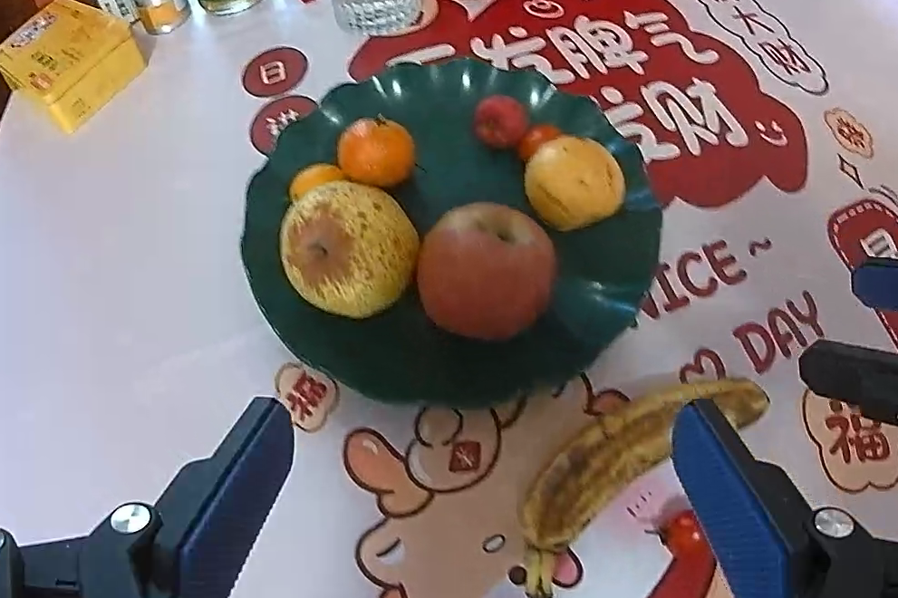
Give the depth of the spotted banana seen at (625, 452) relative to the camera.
Around 23.4 centimeters
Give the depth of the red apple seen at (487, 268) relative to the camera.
Around 25.2 centimeters
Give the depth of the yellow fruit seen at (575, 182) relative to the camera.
Around 29.2 centimeters
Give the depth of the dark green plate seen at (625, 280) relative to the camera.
Around 29.5 centimeters
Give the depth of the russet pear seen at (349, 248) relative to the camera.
Around 25.6 centimeters
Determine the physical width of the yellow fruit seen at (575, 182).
Around 5.4 centimeters
